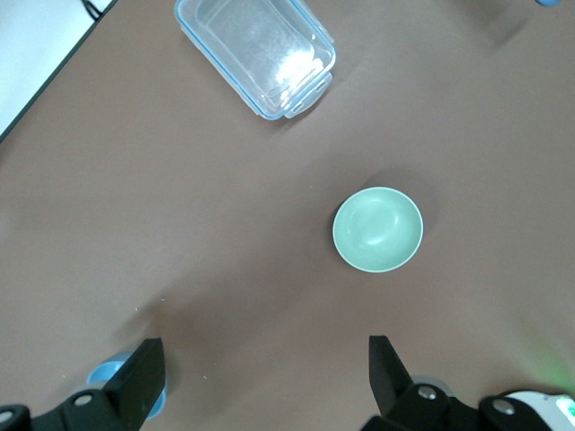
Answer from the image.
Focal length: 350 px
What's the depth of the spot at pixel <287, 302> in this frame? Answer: 0.618 meters
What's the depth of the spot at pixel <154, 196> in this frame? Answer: 0.590 meters
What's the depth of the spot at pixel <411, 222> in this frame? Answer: 0.534 meters
